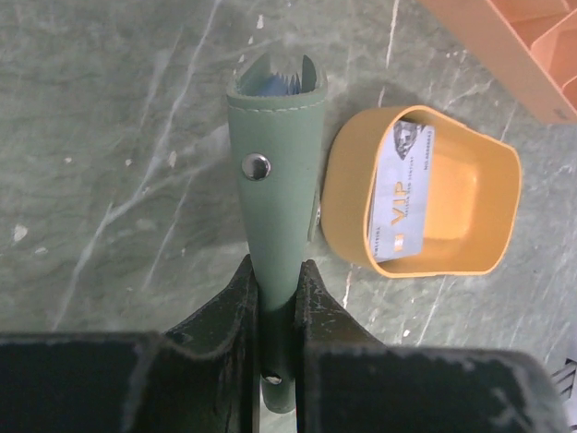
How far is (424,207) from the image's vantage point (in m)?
0.263

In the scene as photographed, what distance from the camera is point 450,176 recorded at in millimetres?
324

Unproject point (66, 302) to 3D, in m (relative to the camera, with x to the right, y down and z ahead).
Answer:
(-0.093, 0.036, 0.169)

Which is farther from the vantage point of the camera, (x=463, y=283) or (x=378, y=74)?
(x=463, y=283)

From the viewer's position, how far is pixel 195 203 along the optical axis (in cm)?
19.6

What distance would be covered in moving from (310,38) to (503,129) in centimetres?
25.3

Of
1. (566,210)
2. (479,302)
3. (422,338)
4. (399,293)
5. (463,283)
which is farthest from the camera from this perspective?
(566,210)

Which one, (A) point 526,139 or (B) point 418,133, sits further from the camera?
(A) point 526,139

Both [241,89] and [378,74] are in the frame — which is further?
[378,74]

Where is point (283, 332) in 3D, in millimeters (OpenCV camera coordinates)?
(-1, 23, 80)

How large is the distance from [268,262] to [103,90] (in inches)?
4.37

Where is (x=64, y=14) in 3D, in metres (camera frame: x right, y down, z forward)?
(-0.084, -0.076, 0.151)

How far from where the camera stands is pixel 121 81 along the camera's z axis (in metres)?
0.167

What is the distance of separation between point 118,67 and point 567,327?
0.750m

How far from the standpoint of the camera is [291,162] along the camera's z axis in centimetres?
9.3

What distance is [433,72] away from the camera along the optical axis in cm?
29.5

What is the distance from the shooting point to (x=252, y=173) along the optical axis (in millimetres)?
93

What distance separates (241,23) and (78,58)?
0.078m

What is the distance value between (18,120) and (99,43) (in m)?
0.042

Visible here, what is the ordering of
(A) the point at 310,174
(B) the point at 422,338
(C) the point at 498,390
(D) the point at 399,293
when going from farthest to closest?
1. (B) the point at 422,338
2. (D) the point at 399,293
3. (A) the point at 310,174
4. (C) the point at 498,390

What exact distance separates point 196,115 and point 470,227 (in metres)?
0.265

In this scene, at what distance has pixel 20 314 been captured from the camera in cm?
16.0

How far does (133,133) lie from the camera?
0.173 m
